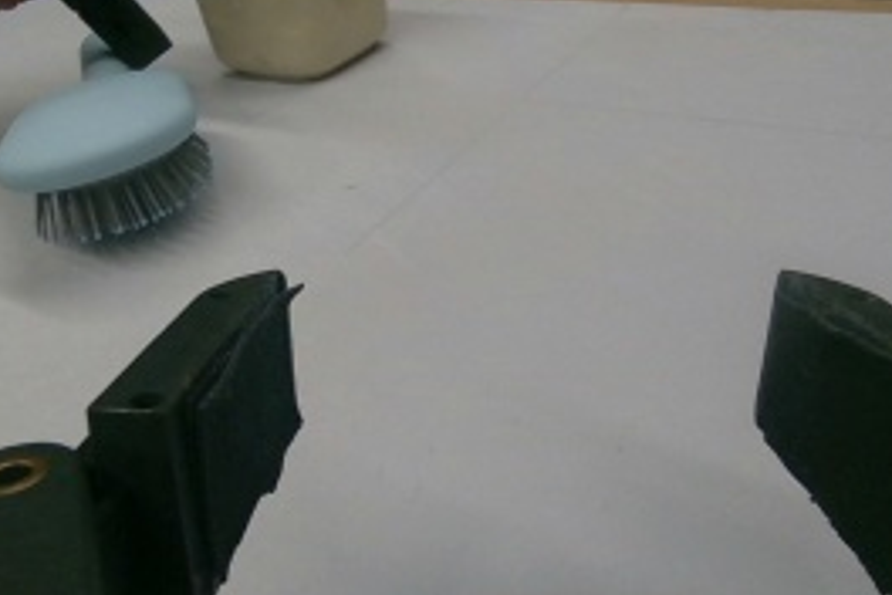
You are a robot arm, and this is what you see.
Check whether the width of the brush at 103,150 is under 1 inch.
No

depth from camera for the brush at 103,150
23.8 centimetres

